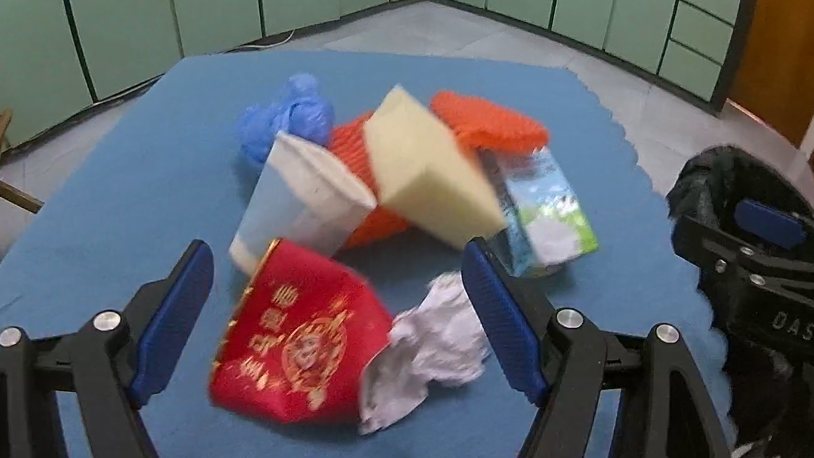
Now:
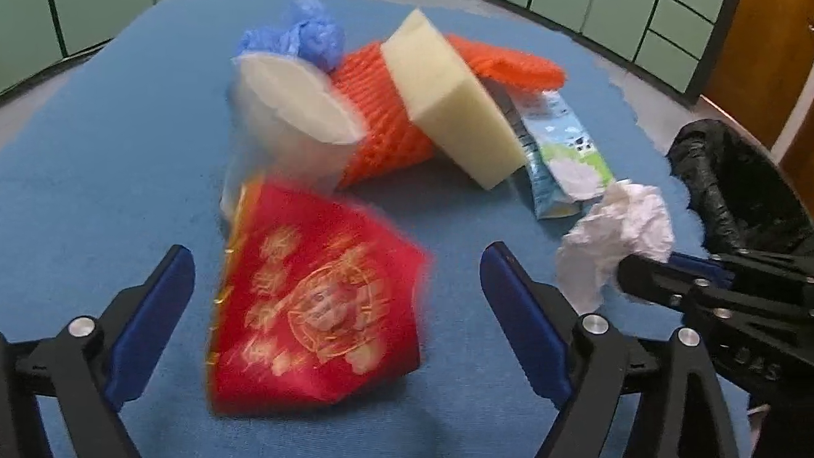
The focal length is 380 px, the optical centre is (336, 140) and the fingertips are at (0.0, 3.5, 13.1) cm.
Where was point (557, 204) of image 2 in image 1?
[532, 268]
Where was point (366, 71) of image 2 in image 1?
[354, 146]
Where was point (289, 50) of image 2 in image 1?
[280, 133]
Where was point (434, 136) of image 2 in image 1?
[407, 214]
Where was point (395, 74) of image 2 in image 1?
[374, 154]
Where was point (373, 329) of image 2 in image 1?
[332, 379]
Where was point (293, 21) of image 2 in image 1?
[288, 99]
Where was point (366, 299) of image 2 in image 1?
[338, 354]
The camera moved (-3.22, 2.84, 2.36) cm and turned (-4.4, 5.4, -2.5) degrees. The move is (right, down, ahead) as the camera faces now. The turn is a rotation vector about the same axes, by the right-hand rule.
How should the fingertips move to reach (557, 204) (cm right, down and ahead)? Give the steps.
Same point in image 1: (532, 268)
Lens distortion: significant, but it mostly cancels in the depth
With the camera's turn undone = (532, 268) rotated by (4.4, -5.4, 2.5) degrees = (480, 239)
Shift in x = 480 − 557 = -77 px
Pixels from centre = 480 − 336 = 144 px
Depth = (focal length × move right − pixels from centre × move ahead) ÷ shift = (380 × (-3.22) − 144 × 2.36) ÷ (-77) = (-1223.6 − 339.84) ÷ (-77) = -1563.44 ÷ (-77) = 20.3 cm
Right of the camera ≈ 13.7 cm
Down from the camera ≈ 4.0 cm
From the fingertips = (right, down, depth) − fingertips = (13.7, 4.0, 20.3) − (0.0, 3.5, 13.1) = (13.7, 0.5, 7.2) cm
Would closing now pinch that exact spot? no
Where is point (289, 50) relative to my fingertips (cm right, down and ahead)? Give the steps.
Same point in image 1: (280, 133)
Lens distortion: small
With the camera's turn undone = (280, 133) rotated by (4.4, -5.4, 2.5) degrees = (243, 100)
Shift in y = 100 − 50 = 50 px
Pixels from centre = 100 − 140 = -40 px
Depth = (focal length × move down − pixels from centre × move ahead) ÷ shift = (380 × 2.84 − (-40) × 2.36) ÷ 50 = (1079.2 − (-94.4)) ÷ 50 = 1173.6 ÷ 50 = 23.5 cm
Right of the camera ≈ -3.0 cm
Down from the camera ≈ -5.7 cm
From the fingertips = (right, down, depth) − fingertips = (-3.0, -5.7, 23.5) − (0.0, 3.5, 13.1) = (-3.0, -9.2, 10.4) cm
Would closing now pinch that exact spot? no
